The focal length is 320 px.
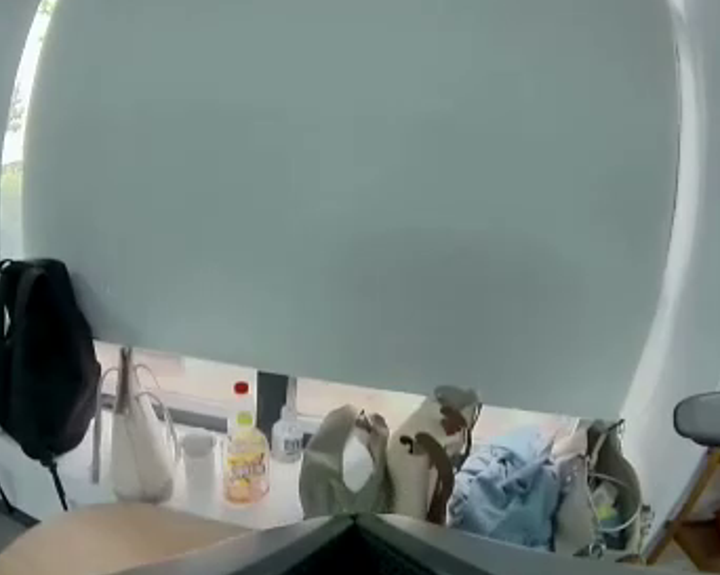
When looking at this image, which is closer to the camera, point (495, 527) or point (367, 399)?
point (495, 527)

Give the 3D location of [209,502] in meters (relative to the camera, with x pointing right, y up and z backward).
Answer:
(-0.308, -0.419, -0.503)

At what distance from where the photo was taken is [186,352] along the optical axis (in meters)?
0.671

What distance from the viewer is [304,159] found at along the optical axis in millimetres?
625

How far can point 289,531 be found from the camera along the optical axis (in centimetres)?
7.7

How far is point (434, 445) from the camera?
0.452 meters

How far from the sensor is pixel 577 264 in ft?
2.057

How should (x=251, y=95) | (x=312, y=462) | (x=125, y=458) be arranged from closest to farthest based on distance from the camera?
(x=125, y=458), (x=312, y=462), (x=251, y=95)

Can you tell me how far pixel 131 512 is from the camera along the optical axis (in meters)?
0.373

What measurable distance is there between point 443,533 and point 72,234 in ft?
3.189

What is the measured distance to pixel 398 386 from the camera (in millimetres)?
655

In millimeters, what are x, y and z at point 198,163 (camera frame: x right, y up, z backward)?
(-330, 273, -631)

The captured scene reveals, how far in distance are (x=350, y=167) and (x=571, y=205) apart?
460 mm

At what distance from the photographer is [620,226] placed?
0.620 meters

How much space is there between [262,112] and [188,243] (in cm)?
30.8

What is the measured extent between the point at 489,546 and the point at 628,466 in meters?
0.713

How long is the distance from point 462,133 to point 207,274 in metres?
0.590

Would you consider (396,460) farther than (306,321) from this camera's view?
No

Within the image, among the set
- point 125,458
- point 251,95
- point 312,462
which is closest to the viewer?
point 125,458

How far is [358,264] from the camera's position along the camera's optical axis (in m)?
0.638

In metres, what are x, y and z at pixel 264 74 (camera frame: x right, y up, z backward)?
(-0.188, 0.446, -0.612)

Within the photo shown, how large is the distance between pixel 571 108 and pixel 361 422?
82.2cm
